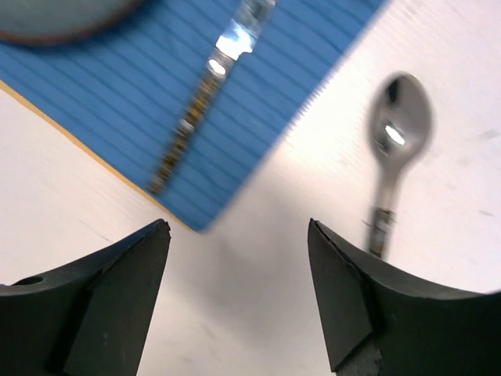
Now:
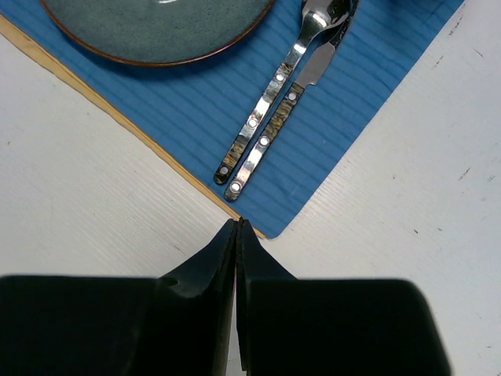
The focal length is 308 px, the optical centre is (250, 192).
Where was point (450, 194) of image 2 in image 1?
[408, 180]
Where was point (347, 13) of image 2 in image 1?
out of view
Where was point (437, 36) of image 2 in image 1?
out of view
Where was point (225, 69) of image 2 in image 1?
[136, 35]
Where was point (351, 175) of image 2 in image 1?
[291, 159]
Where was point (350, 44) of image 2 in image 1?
out of view
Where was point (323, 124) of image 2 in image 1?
[256, 101]
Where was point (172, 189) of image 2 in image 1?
[94, 179]
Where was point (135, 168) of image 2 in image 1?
[52, 157]
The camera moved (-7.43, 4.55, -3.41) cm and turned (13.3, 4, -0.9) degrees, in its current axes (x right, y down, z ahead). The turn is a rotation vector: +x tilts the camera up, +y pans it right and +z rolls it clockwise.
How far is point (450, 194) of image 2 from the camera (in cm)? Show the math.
Same point in image 1: (408, 180)
Lens distortion: small
With the camera's turn undone = (408, 180) rotated by (-13.3, -4, 0.9) degrees = (384, 254)
Disparity in x = 384 - 450 = -66 px
Pixels from centre = 384 - 250 = 134 px
Depth = (focal length * move right - pixels from centre * move ahead) / disparity = (308 * (-7.43) - 134 * (-3.41)) / (-66) = (-2288.44 - (-456.94)) / (-66) = -1831.5 / (-66) = 27.8 cm
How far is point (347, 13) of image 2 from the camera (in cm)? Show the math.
Same point in image 1: out of view, so can't triangulate
Depth by eye ≈ 26.6 cm
